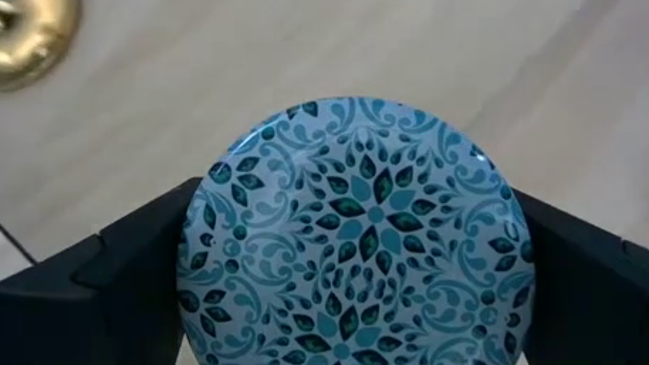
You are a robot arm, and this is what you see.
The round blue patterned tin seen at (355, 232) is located 30 mm from the end effector's fingertips.
